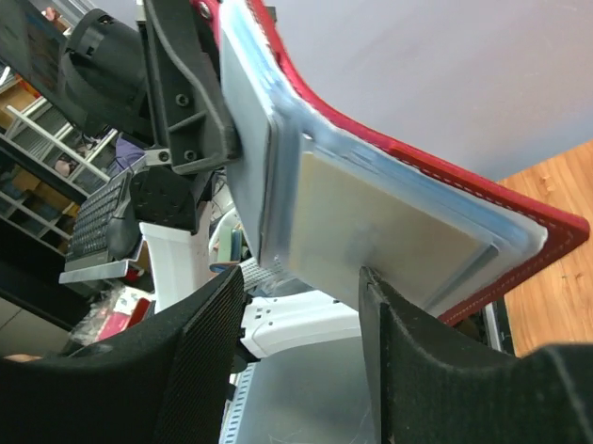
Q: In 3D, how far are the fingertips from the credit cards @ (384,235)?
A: 0.039 m.
